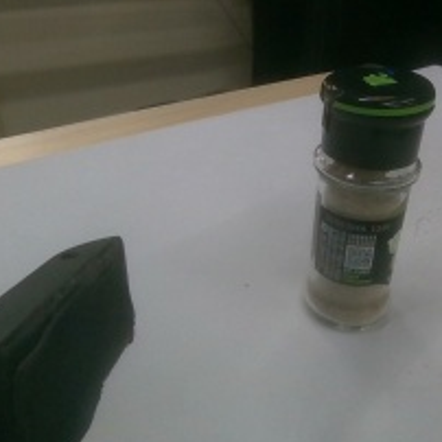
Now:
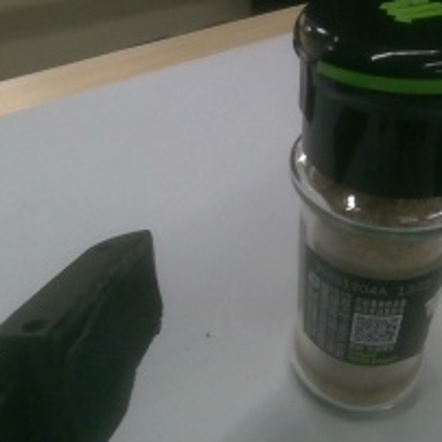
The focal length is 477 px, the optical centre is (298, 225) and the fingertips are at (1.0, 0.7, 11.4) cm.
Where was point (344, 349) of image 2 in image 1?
[340, 273]
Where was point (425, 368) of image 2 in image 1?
[391, 304]
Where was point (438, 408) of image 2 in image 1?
[400, 328]
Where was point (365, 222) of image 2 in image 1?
[355, 183]
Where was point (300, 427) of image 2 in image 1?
[311, 339]
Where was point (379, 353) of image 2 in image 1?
[361, 275]
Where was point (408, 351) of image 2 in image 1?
[379, 279]
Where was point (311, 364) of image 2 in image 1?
[318, 293]
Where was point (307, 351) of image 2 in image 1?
[316, 284]
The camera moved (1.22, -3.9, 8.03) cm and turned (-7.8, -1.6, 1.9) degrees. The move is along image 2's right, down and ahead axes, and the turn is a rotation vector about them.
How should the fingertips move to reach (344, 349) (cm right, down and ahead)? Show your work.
Same point in image 1: (340, 273)
Lens distortion: small
With the camera's turn undone = (340, 273) rotated by (7.8, 1.6, -1.9) degrees = (354, 206)
Disparity in y = 206 - 349 = -143 px
Pixels from centre = 206 - 225 = -19 px
Depth = (focal length · move down - pixels from centre · move ahead) / disparity = (477 · (-3.9) - (-19) · 8.03) / (-143) = (-1860.3 - (-152.57)) / (-143) = -1707.73 / (-143) = 11.9 cm
Right of the camera = (x - centre x) · depth / focal length = (344 - 298) · 11.9 / 477 = 1.1 cm
Down from the camera = (y - centre y) · depth / focal length = (349 - 225) · 11.9 / 477 = 3.1 cm
Offset = (right, down, depth) - fingertips = (1.1, 3.1, 11.9) - (1.0, 0.7, 11.4) = (0.1, 2.4, 0.5) cm
If I closed now, would that point be between the fingertips? no
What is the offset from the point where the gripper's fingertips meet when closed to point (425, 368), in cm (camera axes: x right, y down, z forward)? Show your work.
Same point in image 1: (391, 304)
Lens distortion: small
With the camera's turn undone = (391, 304) rotated by (7.8, 1.6, -1.9) degrees = (405, 235)
Disparity in y = 235 - 368 = -133 px
Pixels from centre = 235 - 225 = 10 px
Depth = (focal length · move down - pixels from centre · move ahead) / disparity = (477 · (-3.9) - 10 · 8.03) / (-133) = (-1860.3 - 80.3) / (-133) = -1940.6 / (-133) = 14.6 cm
Right of the camera = (x - centre x) · depth / focal length = (425 - 298) · 14.6 / 477 = 3.9 cm
Down from the camera = (y - centre y) · depth / focal length = (368 - 225) · 14.6 / 477 = 4.4 cm
Offset = (right, down, depth) - fingertips = (3.9, 4.4, 14.6) - (1.0, 0.7, 11.4) = (2.9, 3.7, 3.2) cm
If I closed now, would that point be between the fingertips? no
